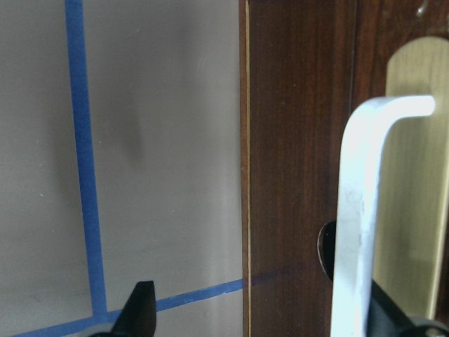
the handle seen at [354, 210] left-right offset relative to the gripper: right by 3.4 cm
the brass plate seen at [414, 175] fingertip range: 8.9 cm
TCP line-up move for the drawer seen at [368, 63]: right by 5.4 cm; up by 10.7 cm
